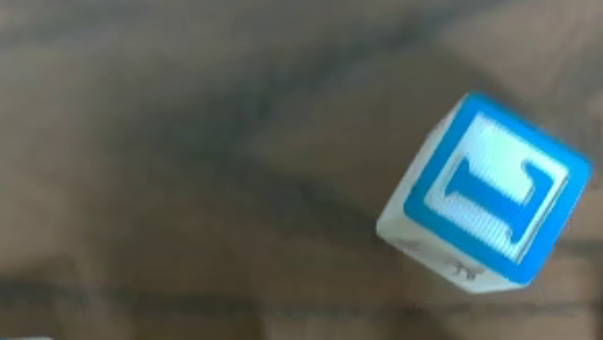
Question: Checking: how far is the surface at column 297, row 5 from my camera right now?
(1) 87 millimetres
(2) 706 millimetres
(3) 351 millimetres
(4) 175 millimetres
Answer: (4) 175 millimetres

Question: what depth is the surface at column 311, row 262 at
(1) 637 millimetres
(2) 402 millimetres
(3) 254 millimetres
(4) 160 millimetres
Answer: (4) 160 millimetres

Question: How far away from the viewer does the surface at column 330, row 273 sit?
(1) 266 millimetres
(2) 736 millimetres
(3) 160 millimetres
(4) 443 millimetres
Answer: (3) 160 millimetres

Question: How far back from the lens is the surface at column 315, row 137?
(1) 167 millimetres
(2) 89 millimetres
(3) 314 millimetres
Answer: (1) 167 millimetres

